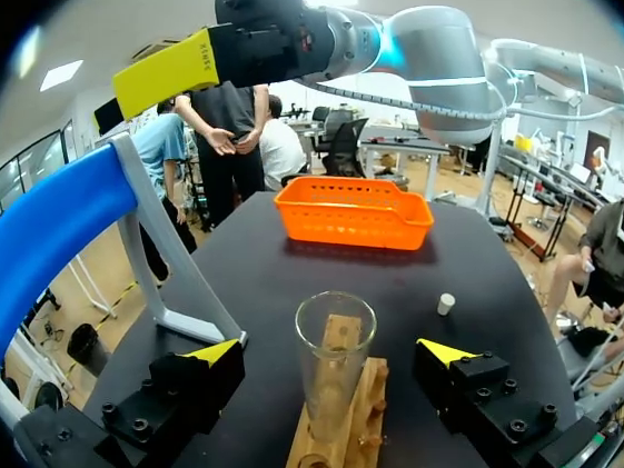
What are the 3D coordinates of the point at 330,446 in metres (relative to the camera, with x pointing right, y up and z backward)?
(0.010, -0.135, -0.105)

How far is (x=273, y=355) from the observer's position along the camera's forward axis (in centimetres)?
25.9

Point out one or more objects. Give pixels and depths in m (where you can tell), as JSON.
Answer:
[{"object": "orange basket", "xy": [352, 212], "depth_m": 0.398}, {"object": "clear glass test tube", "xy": [335, 368]}, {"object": "wooden rack", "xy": [337, 462]}, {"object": "small white stopper", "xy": [446, 304], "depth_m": 0.273}]

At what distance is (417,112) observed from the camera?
0.741 feet

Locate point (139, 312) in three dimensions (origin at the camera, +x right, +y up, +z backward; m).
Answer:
(-1.252, -0.522, -1.293)

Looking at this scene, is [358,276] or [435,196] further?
[435,196]

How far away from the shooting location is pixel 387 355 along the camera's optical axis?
24.6cm

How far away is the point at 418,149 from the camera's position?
4.957ft

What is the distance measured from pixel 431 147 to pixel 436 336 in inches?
64.37

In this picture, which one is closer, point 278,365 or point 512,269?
point 278,365

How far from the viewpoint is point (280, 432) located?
17.3cm

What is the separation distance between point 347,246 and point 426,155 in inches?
57.21

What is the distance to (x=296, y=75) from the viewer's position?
15.7cm

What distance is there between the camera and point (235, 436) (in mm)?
167

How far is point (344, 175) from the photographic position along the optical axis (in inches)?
56.85

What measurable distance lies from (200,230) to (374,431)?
238.0cm

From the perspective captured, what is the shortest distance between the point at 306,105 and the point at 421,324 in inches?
210.53

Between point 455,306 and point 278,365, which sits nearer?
point 278,365
